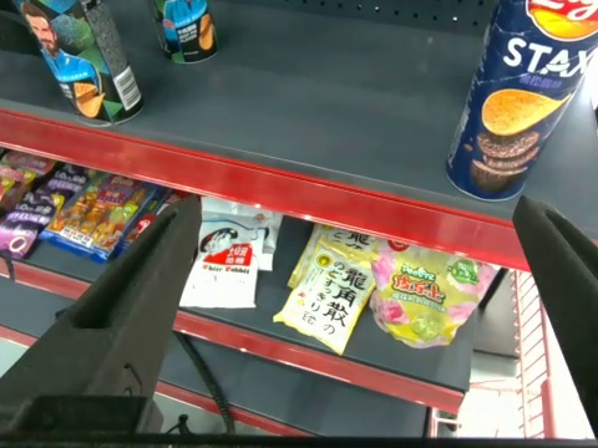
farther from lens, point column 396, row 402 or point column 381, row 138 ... point column 396, row 402
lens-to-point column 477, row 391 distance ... 111cm
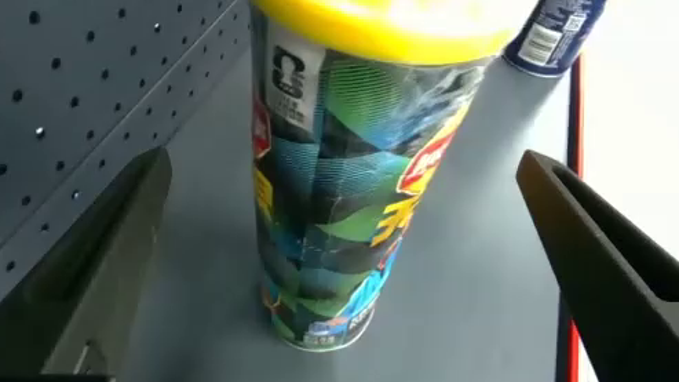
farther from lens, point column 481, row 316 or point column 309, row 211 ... point column 481, row 316
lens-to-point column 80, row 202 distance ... 27cm
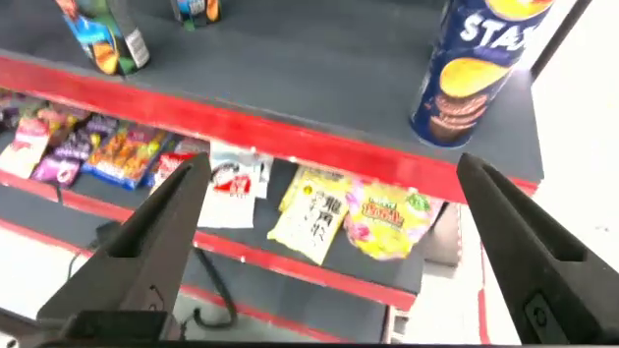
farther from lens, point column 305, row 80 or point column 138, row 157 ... point column 138, row 157
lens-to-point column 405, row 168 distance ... 33cm
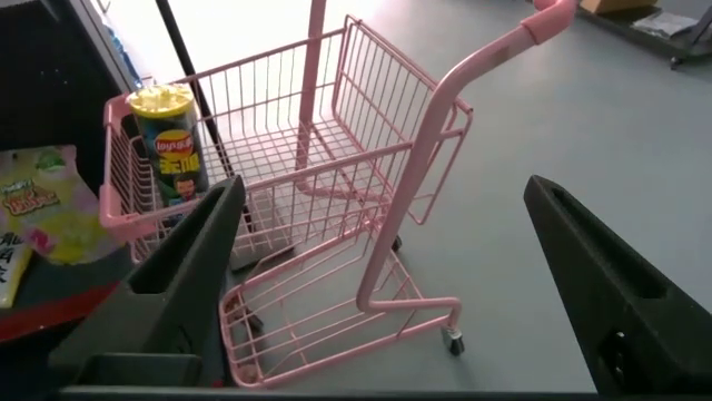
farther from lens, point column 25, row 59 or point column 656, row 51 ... point column 656, row 51
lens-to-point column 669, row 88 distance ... 208cm
